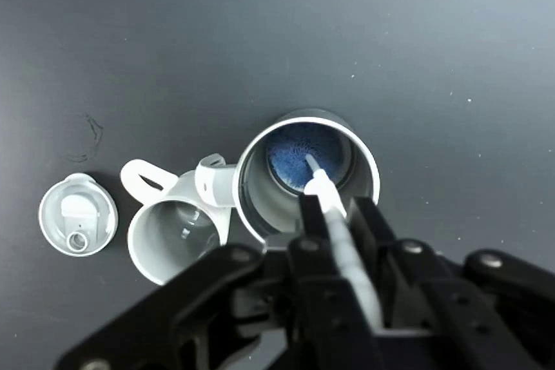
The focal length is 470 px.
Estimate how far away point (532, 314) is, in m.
0.110
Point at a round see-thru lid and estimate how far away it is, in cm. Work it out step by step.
Pixel: (78, 214)
Edge pixels: (49, 189), (106, 245)
Size in pixels = √((106 - 49)² + (245 - 189)²) = 80 px
True size ≈ 8.7 cm
Depth = focal length × true size / size in pixels = 470 × 8.7 / 80 = 51.1 cm
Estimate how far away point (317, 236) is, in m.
0.135
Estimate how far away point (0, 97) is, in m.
0.514
